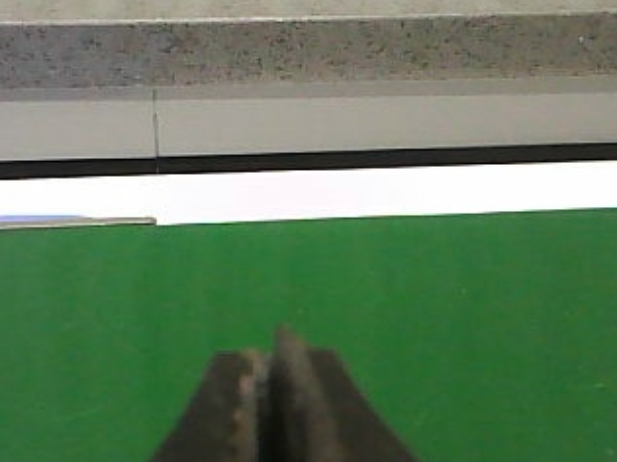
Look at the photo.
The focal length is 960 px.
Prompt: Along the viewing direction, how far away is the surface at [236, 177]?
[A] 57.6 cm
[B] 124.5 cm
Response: A

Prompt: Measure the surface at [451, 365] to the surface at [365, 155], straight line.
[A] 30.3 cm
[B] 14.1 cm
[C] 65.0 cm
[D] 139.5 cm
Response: A

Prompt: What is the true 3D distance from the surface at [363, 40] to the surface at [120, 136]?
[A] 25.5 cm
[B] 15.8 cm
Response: B

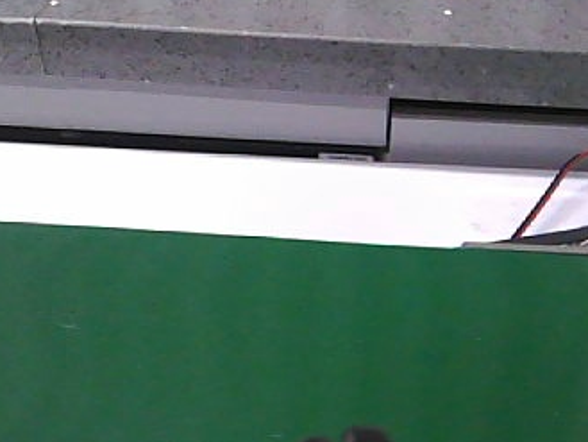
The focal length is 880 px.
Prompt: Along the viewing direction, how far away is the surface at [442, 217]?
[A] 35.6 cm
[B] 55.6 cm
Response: B

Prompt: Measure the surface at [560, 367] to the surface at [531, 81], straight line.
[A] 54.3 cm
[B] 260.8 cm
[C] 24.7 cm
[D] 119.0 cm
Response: C

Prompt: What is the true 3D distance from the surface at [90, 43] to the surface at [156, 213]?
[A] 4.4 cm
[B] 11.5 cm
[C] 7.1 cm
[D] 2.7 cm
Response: B

